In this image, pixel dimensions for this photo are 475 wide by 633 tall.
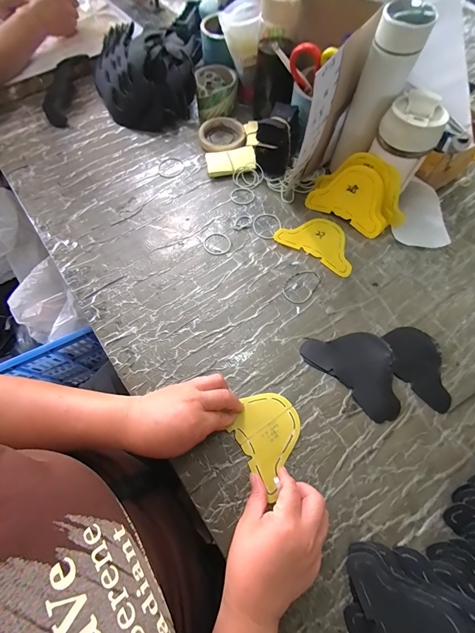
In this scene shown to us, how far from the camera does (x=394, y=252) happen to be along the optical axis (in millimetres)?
480

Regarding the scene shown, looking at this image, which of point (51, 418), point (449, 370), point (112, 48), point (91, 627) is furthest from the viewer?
point (112, 48)

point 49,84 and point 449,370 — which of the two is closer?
point 449,370

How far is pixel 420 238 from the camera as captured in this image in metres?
0.484

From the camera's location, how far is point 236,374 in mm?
399

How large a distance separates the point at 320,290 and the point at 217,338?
0.179m

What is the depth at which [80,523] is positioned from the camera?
22.1cm

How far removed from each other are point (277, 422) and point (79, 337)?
1.547 ft

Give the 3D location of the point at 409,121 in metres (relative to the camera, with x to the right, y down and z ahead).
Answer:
(0.224, -0.254, 0.375)

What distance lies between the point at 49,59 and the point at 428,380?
0.992m

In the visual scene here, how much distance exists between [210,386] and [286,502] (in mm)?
141

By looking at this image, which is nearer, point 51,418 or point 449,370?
point 51,418

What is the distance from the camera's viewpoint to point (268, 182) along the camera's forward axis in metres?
0.540

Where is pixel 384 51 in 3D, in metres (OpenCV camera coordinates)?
(0.187, -0.336, 0.365)

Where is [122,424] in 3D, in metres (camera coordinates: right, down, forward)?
(-0.123, 0.117, 0.310)

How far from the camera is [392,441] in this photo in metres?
0.364

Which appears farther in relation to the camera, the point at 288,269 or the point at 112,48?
the point at 112,48

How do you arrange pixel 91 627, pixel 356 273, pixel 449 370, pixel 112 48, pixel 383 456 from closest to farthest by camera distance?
pixel 91 627, pixel 383 456, pixel 449 370, pixel 356 273, pixel 112 48

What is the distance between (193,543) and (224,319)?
314mm

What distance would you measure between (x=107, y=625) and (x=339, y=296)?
0.428 m

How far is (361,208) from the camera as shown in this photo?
1.571ft

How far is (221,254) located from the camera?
0.484 meters

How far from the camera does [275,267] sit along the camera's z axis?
47.2 cm
